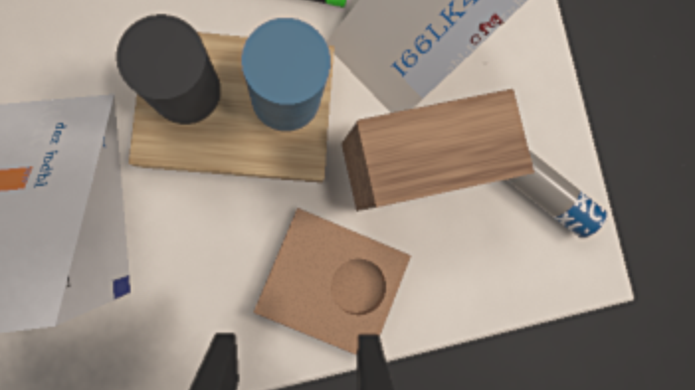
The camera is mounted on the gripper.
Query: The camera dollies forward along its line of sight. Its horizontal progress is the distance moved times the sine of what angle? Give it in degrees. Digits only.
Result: 8
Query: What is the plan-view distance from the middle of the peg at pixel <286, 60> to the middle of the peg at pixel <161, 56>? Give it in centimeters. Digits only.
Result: 5
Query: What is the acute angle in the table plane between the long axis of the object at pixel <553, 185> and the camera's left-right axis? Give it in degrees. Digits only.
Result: 38
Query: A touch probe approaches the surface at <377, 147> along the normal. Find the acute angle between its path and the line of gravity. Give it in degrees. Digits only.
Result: 0
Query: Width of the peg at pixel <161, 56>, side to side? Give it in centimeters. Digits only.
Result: 4
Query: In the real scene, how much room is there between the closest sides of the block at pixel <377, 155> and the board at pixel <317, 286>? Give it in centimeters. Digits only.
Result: 1
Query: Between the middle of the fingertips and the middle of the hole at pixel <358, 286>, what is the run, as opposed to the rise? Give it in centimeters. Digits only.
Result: 4
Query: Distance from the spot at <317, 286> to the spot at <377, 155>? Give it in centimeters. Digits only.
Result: 8
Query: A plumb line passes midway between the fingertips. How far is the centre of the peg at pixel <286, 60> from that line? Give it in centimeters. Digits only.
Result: 11
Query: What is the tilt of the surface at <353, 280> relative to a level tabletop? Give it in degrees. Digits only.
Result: 0
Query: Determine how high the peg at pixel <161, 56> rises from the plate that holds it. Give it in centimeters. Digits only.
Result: 5
